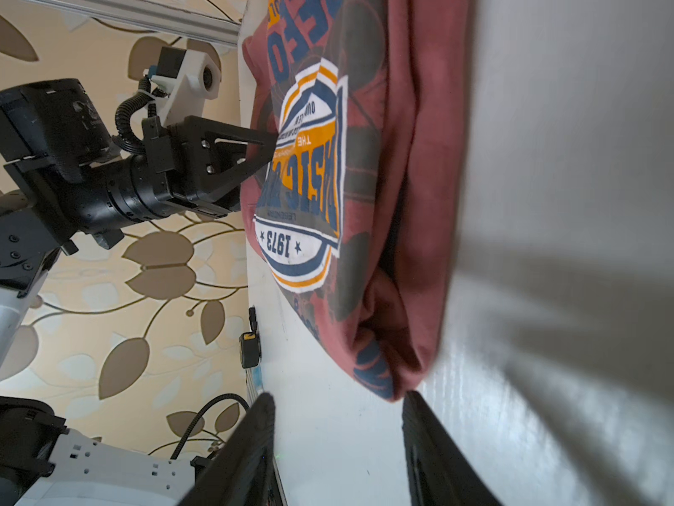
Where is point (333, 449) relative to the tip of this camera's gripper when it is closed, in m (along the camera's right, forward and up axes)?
(-0.002, 0.142, -0.104)

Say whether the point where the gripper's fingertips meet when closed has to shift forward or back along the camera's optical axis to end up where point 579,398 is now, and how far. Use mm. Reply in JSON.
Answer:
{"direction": "back", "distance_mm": 22}

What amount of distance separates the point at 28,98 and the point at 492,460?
372 mm

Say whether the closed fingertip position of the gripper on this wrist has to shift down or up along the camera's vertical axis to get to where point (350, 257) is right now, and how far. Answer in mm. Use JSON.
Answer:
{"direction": "up", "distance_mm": 47}

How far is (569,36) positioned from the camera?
66 millimetres

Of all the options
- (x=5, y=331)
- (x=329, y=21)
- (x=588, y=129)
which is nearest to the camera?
(x=588, y=129)

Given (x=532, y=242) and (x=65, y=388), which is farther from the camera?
(x=65, y=388)

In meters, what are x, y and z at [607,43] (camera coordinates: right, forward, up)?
(0.059, 0.060, 0.043)

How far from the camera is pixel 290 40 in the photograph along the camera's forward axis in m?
0.172

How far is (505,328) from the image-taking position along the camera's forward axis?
90 millimetres

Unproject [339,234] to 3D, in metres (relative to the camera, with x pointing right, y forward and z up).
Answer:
(0.001, 0.116, 0.007)

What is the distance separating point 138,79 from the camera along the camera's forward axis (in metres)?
0.565

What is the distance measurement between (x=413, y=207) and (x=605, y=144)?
0.186 feet

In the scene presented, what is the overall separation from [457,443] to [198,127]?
0.272 metres

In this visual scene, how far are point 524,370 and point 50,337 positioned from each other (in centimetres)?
83.6

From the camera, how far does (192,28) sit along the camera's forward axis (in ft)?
1.866

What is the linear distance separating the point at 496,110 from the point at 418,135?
0.087 feet

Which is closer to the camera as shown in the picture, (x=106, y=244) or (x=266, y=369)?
(x=106, y=244)

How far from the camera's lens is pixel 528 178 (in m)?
0.078

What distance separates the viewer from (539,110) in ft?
0.240

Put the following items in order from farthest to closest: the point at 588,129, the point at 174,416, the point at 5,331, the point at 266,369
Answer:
the point at 174,416 → the point at 266,369 → the point at 5,331 → the point at 588,129

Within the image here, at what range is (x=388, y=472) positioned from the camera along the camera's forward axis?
0.161 meters

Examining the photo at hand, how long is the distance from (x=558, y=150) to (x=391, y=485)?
0.172 meters

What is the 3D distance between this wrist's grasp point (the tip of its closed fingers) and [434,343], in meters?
0.048

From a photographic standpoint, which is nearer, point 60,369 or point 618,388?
point 618,388

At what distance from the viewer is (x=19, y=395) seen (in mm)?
588

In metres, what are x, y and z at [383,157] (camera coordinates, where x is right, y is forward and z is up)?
(0.018, 0.110, 0.035)
